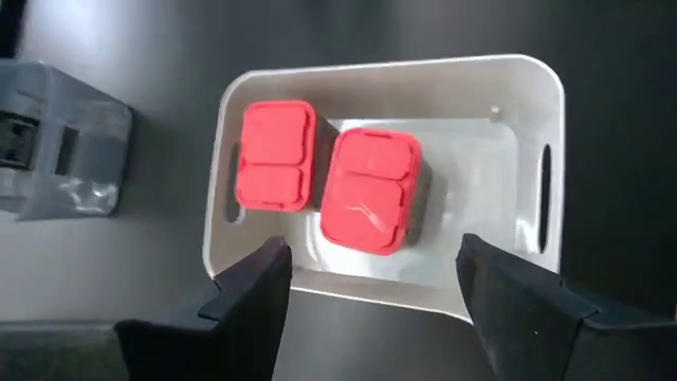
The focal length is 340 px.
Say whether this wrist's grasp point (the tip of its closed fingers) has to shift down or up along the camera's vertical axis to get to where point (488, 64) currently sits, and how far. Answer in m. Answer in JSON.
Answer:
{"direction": "up", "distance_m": 0.086}

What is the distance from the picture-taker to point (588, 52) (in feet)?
0.75

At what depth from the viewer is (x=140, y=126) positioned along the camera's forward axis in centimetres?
34.9

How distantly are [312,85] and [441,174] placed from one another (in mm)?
111

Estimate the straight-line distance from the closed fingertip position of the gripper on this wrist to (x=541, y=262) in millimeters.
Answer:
111

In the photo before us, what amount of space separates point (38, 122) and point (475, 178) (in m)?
0.45

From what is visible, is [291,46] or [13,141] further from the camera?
[13,141]

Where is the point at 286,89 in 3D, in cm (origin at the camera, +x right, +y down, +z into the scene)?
(-3.7, -7.0, 22.9)

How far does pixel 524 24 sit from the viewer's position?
24.3 cm

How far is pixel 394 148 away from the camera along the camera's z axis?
173 mm

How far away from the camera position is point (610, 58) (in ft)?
0.73

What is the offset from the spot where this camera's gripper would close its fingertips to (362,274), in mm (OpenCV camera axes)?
(6, 42, 151)

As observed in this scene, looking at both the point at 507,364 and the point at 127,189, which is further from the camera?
the point at 127,189

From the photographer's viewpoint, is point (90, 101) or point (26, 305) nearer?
point (90, 101)

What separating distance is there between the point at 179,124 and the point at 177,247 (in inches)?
4.67

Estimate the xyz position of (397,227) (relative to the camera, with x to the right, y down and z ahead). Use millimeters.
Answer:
(28, 17, 172)

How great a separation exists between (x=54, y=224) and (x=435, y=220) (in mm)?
407

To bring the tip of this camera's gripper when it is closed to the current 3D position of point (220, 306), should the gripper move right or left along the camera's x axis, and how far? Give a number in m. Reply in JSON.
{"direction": "left", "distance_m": 0.032}

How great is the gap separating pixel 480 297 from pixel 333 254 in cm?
18.6

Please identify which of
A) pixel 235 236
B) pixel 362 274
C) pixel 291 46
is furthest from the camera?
pixel 291 46

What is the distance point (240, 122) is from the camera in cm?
22.9

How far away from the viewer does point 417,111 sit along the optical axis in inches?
9.70

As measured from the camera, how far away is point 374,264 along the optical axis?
0.847ft

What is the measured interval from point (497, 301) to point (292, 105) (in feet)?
0.52

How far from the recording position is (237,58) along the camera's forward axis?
318 mm

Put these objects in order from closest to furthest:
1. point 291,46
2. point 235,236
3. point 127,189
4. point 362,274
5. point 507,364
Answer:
point 507,364 < point 235,236 < point 362,274 < point 291,46 < point 127,189

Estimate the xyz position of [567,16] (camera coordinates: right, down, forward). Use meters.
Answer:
(0.156, -0.123, 0.234)
